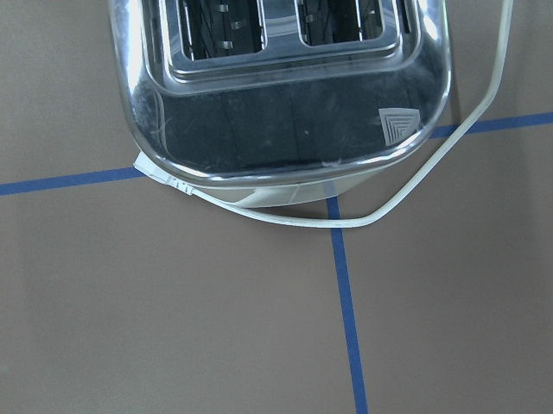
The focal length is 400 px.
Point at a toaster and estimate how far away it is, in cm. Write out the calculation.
Pixel: (262, 103)
Edge pixels: (123, 103), (444, 103)
Size in pixels = 444 - 123 = 321 px
Actual size ~ 14.3 cm
Depth = focal length * actual size / size in pixels = 400 * 14.3 / 321 = 17.8 cm
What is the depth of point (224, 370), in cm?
35.3
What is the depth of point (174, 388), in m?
0.352
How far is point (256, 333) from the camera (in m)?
0.354
